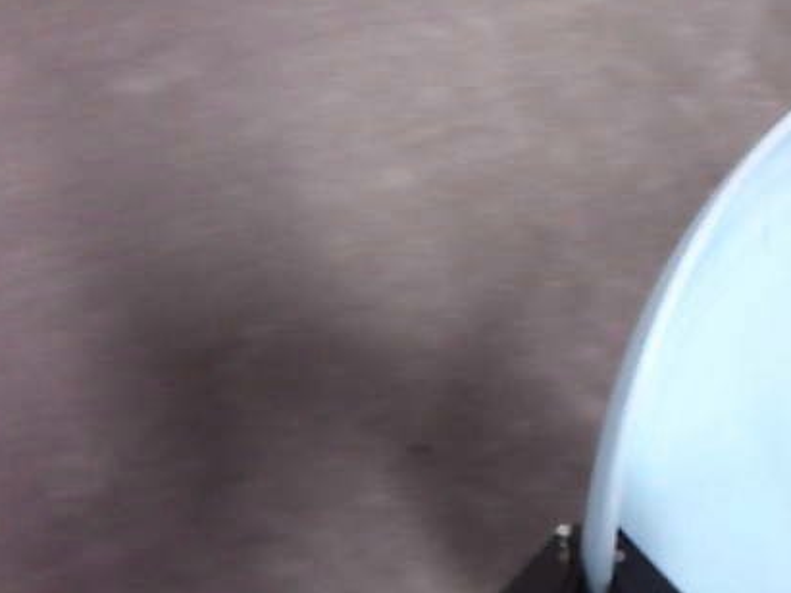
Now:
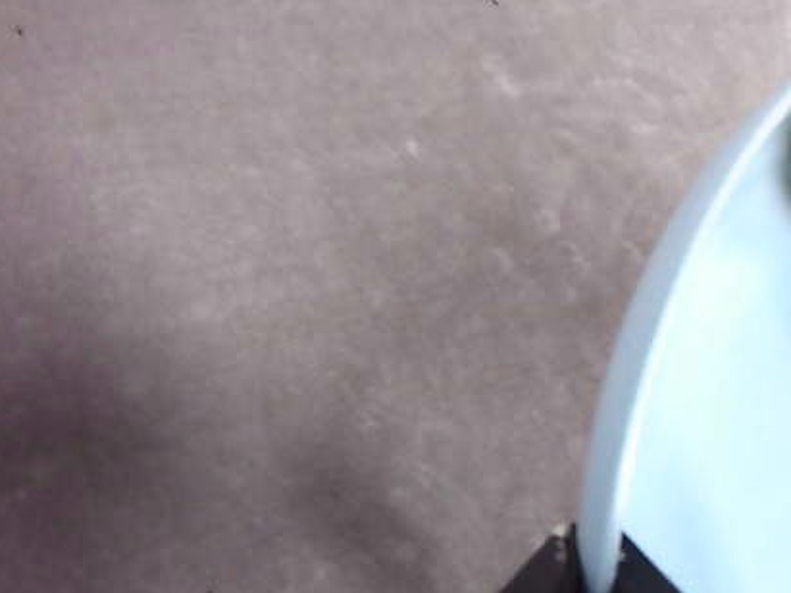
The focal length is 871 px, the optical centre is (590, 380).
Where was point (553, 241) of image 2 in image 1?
[737, 86]
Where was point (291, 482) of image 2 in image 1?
[486, 336]
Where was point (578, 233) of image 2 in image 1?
[768, 76]
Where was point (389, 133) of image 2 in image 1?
out of view
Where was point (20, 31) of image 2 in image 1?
out of view
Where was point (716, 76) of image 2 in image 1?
out of view
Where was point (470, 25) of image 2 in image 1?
out of view
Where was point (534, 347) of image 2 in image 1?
hidden
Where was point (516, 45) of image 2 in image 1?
out of view
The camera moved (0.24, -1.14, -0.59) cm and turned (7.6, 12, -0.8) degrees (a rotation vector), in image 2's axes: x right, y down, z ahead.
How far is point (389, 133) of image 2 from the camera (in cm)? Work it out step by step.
Match in image 1: out of view, so can't triangulate
Depth by eye ≈ 41.2 cm
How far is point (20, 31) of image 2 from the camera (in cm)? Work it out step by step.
Match in image 1: out of view, so can't triangulate
Depth by eye ≈ 35.3 cm
